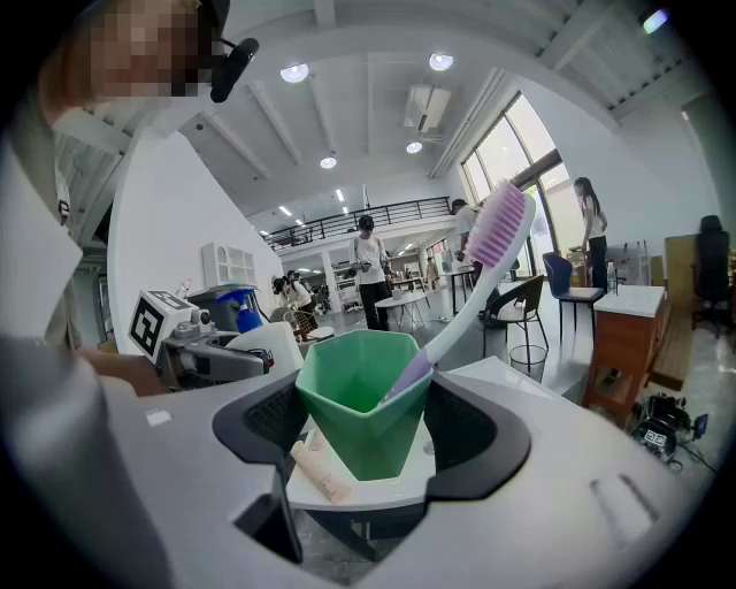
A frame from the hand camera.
> the depth at pixel (441, 168)?
about 5.40 meters
> Need depth of the lilac toothbrush seen at (499, 236) from the camera.
about 0.05 meters
> Please report the distance between the lens and pixel (474, 203).
about 4.93 meters
> Need depth of pixel (358, 147) from the camera.
about 5.23 meters
